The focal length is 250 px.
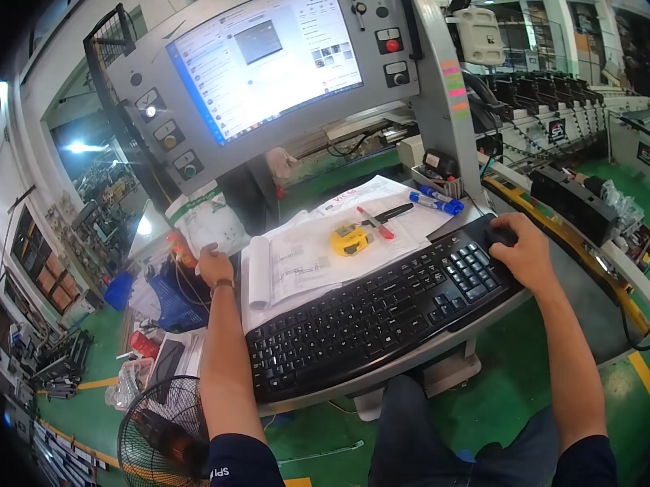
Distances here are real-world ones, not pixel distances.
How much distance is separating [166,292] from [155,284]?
0.06m

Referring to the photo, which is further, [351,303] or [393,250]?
[393,250]

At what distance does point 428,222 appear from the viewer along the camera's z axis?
470 mm

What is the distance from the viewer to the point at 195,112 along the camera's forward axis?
41.2 cm

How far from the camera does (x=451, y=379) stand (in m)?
0.98

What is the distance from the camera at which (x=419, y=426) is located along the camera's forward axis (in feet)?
1.56

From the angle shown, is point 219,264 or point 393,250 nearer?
point 393,250

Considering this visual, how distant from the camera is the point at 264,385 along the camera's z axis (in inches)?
13.51

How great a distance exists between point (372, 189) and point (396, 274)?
324 mm

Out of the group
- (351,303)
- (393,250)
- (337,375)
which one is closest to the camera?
(337,375)

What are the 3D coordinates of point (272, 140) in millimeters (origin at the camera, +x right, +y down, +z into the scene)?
(-119, -226, 509)

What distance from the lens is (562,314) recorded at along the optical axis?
0.698 ft

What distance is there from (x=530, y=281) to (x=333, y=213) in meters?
0.46

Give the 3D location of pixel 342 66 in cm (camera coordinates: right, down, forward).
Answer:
(2.6, -37.1, 42.8)

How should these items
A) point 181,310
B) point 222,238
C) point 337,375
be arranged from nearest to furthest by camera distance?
point 337,375, point 222,238, point 181,310

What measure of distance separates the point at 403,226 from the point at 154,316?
1.09 metres

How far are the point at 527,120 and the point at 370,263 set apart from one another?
237.0 cm

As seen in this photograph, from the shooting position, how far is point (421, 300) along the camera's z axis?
348 millimetres

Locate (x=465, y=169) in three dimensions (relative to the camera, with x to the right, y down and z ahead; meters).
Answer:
(0.324, -0.176, 0.498)

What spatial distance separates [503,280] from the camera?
1.026ft

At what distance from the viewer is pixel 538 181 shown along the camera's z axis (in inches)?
29.63

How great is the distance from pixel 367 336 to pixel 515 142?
92.34 inches
